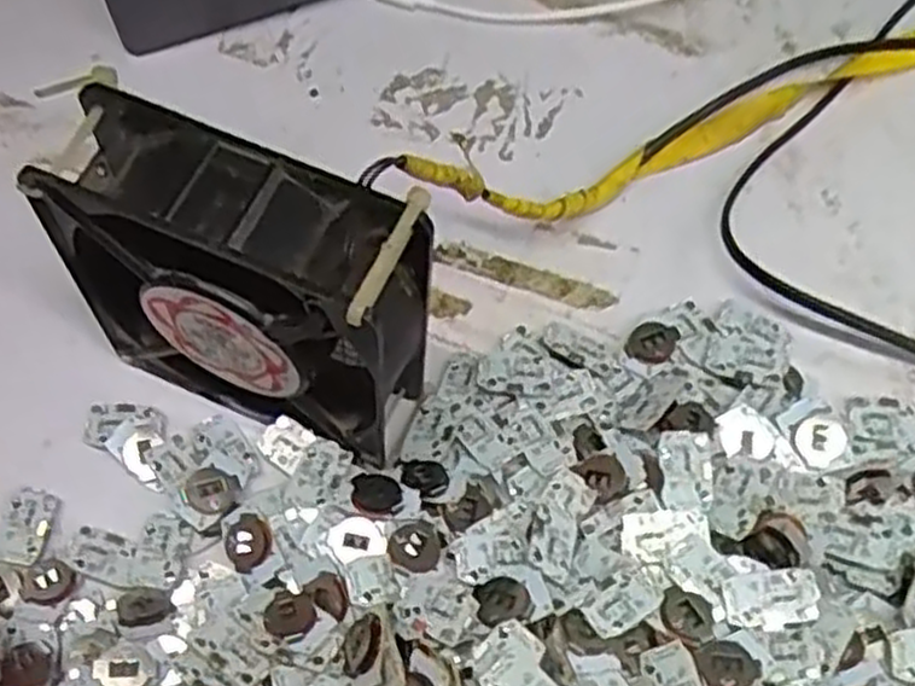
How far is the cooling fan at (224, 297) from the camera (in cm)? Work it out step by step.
Edges: (17, 182), (426, 350)
True span: about 15.2 cm
Apparent span = sqrt((426 - 17)^2 + (350 - 182)^2) = 442 px
Focal length: about 930 px
Distance = focal length * true span / apparent span = 930 * 15.2 / 442 = 32.0 cm
